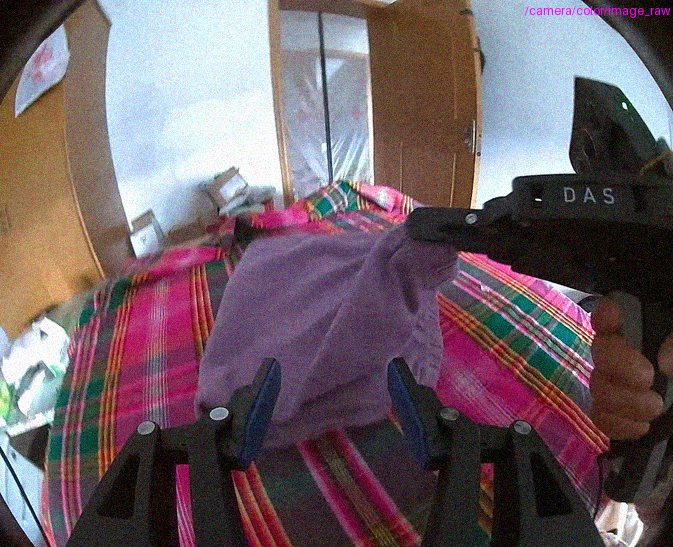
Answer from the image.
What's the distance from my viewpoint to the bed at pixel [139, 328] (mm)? approximately 289 mm
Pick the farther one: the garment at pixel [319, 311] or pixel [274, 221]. pixel [274, 221]
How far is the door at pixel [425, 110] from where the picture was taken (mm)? approximately 1134 mm
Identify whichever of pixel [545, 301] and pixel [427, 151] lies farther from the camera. pixel [427, 151]
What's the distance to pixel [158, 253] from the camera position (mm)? approximately 470 mm
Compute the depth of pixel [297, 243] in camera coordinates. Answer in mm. approximately 248 mm
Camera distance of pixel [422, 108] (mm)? approximately 1152 mm
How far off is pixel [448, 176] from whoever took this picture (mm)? approximately 1198 mm
